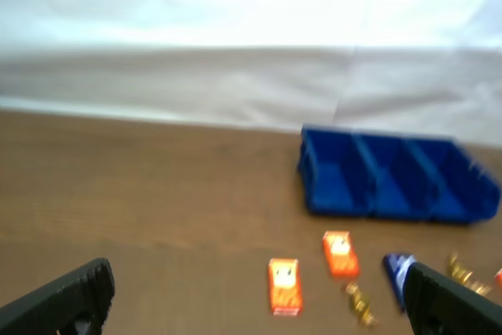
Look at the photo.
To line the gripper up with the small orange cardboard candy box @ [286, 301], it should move three centimetres to the right and twenty-three centimetres down.
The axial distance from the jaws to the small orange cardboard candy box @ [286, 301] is eighteen centimetres.
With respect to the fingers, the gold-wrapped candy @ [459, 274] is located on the right.
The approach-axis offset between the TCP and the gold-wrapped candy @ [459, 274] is twenty-five centimetres.
